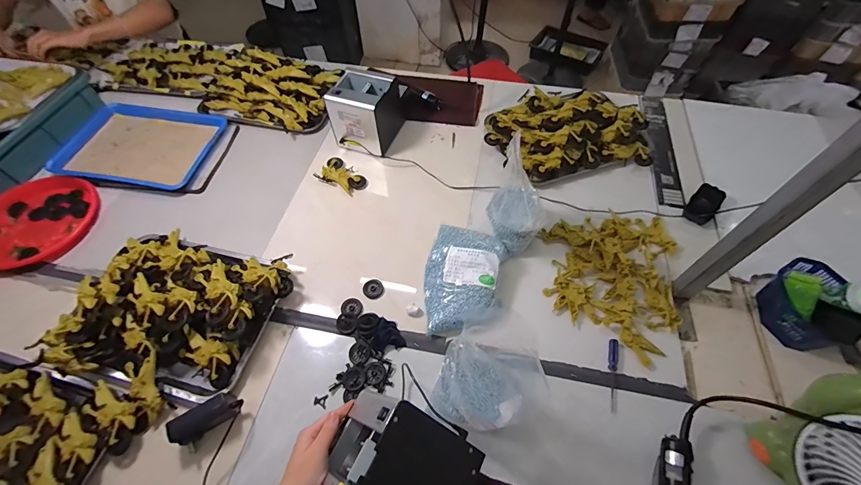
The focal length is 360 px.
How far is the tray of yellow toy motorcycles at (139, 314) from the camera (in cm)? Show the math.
Endpoints: (28, 347), (290, 272)
Physical span ≈ 46.9 cm
Span in pixels = √((290 - 28)² + (347 - 272)²) = 273 px
Depth = focal length · physical span / span in pixels = 360 · 46.9 / 273 = 61.8 cm
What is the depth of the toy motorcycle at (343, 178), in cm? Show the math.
Endpoints: (327, 160), (364, 188)
Physical span ≈ 11.0 cm
Span in pixels = √((364 - 327)² + (188 - 160)²) = 46 px
Depth = focal length · physical span / span in pixels = 360 · 11.0 / 46 = 86.1 cm
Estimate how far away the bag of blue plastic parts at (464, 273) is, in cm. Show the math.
Endpoints: (445, 224), (445, 334)
Physical span ≈ 20.8 cm
Span in pixels = 334 - 224 = 110 px
Depth = focal length · physical span / span in pixels = 360 · 20.8 / 110 = 68.1 cm
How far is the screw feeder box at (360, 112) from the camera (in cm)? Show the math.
Endpoints: (374, 73), (374, 154)
Physical span ≈ 19.7 cm
Span in pixels = 154 - 73 = 81 px
Depth = focal length · physical span / span in pixels = 360 · 19.7 / 81 = 87.6 cm
